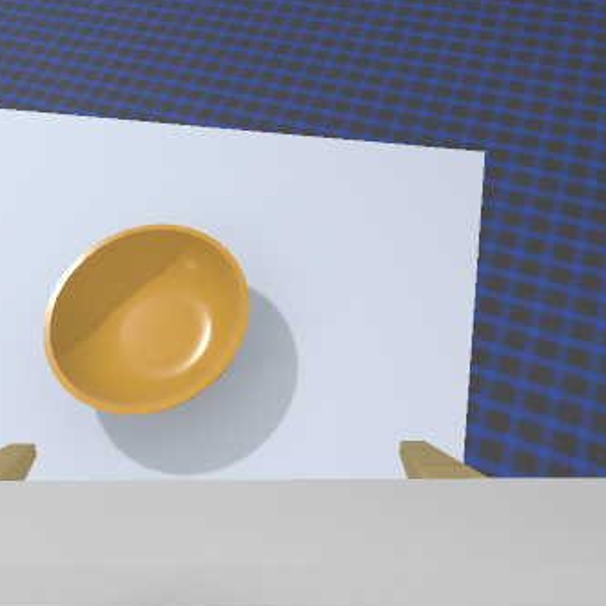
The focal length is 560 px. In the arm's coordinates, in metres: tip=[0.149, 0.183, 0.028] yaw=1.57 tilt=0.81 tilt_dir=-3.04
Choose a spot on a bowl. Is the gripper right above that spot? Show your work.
Bowl: pixel (146, 320)
Going straight down, the gripper lands at: (256, 499)
Error right in the picture ≈ -0.050 m
Error up in the picture ≈ 0.081 m
Picture right, in the arm's axes = (cos(yaw), sin(yaw)) = (cos(1.57), sin(1.57)) = (0.001, 1.000)
Picture up, in the arm's axes = (-sin(yaw), cos(yaw)) = (-1.000, 0.001)
Move = error right × picture right + error up × picture up = -0.050 × (0.001, 1.000) + 0.081 × (-1.000, 0.001) = (-0.081, -0.050) m
New position = tip + move = (0.149, 0.183) + (-0.081, -0.050) = (0.068, 0.133) m
Length of the move = √((-0.081)² + (-0.050)²) = 0.095 m
Lined up (within 0.02 m)? 0.095 ≥ 0.02, so no
